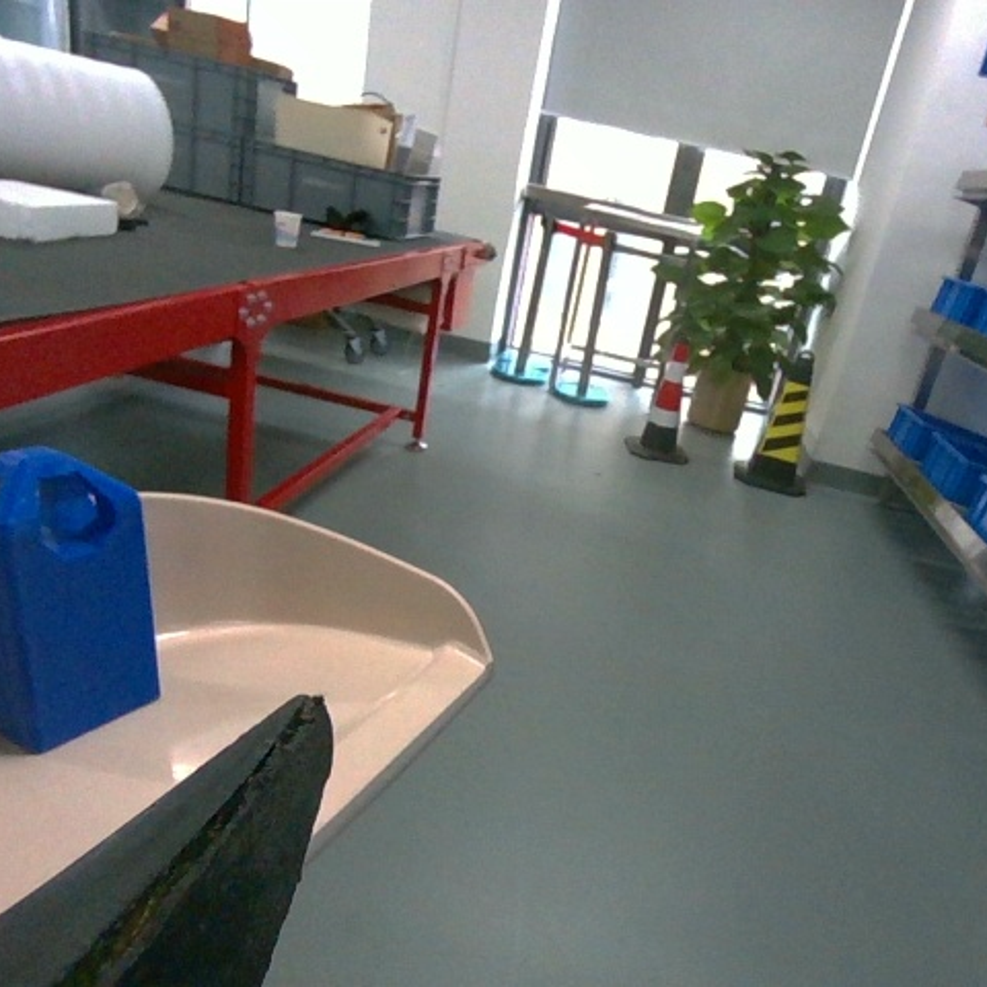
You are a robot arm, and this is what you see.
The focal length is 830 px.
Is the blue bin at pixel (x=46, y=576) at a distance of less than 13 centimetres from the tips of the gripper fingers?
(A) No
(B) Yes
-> A
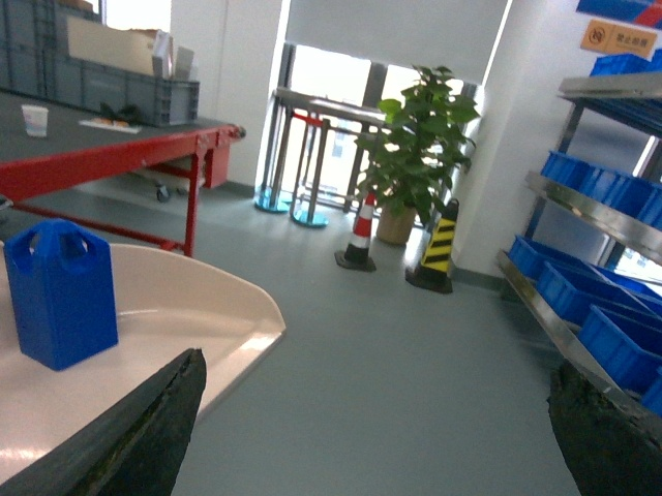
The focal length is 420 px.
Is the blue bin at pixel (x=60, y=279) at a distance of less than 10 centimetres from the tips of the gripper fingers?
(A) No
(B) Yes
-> A
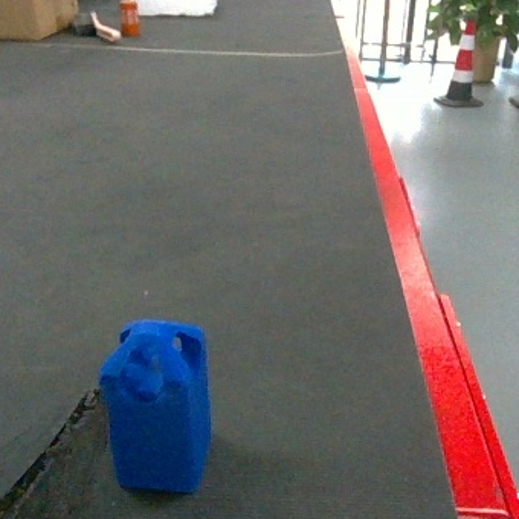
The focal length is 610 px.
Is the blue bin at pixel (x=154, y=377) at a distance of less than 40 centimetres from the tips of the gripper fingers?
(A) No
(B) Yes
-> B
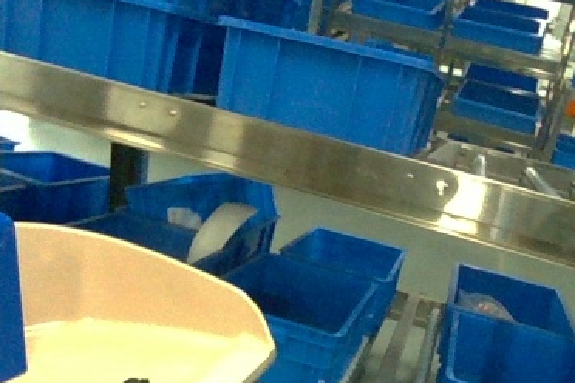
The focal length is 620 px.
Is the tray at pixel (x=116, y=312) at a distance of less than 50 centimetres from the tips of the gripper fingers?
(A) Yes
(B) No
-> A
